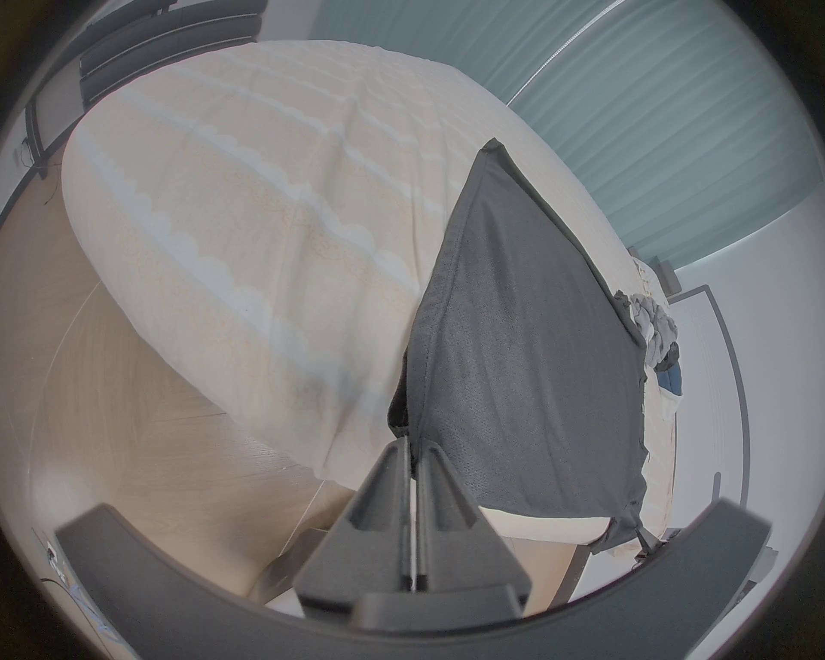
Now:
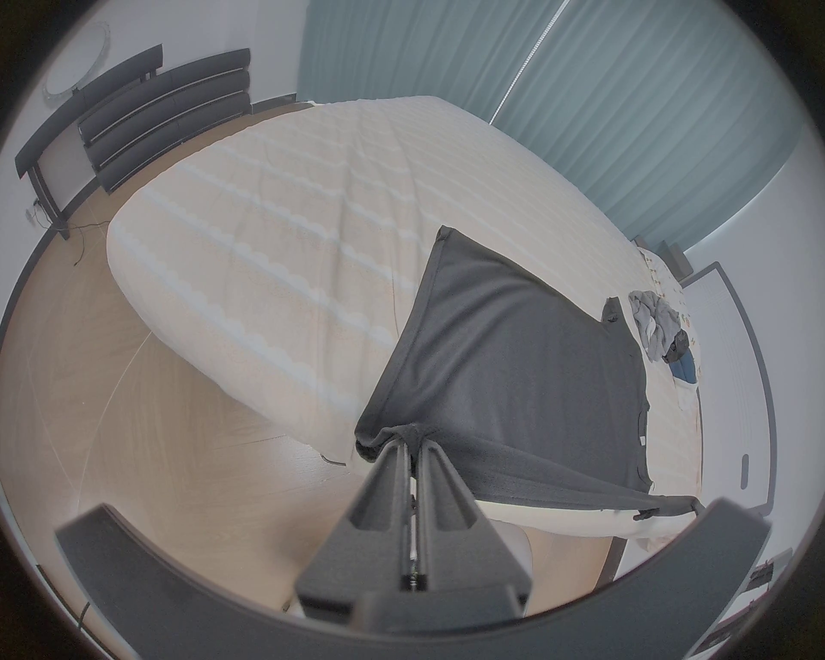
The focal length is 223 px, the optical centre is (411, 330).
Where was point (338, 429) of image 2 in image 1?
[304, 416]
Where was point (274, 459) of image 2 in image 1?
[226, 438]
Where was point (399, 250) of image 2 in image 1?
[421, 170]
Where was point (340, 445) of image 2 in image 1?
[307, 445]
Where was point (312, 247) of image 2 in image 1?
[303, 138]
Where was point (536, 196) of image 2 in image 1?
[553, 177]
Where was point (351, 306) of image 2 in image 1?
[349, 214]
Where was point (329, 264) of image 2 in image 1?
[324, 158]
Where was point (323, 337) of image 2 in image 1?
[296, 249]
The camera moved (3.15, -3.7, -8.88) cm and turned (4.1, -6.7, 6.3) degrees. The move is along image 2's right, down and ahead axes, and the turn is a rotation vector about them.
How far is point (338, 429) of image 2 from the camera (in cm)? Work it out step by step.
Match in image 1: (304, 416)
Lens distortion: too large to triangulate
Depth by eye ≈ 18.9 cm
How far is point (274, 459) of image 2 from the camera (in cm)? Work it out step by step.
Match in image 1: (226, 438)
Lens distortion: too large to triangulate
Depth by eye ≈ 46.7 cm
